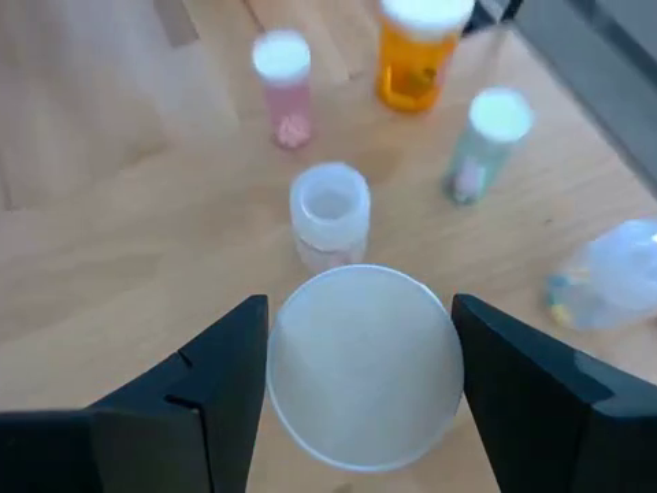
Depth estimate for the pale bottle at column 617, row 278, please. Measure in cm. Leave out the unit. 16.0
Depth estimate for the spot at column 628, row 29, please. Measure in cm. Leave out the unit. 121.0
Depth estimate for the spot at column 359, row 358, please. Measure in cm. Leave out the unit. 10.0
